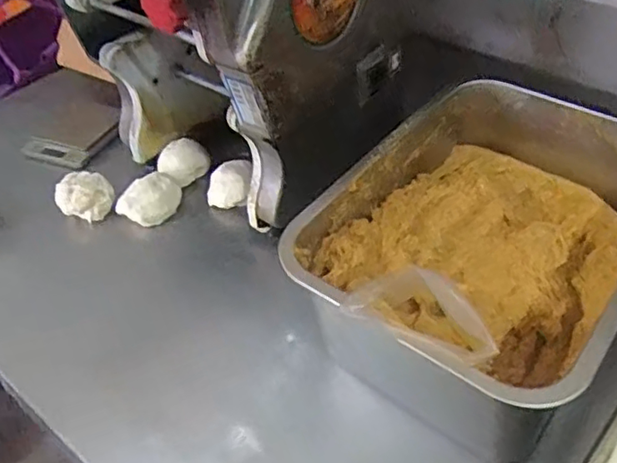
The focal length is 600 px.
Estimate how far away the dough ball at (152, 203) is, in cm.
75.2
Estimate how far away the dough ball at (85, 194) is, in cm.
76.0
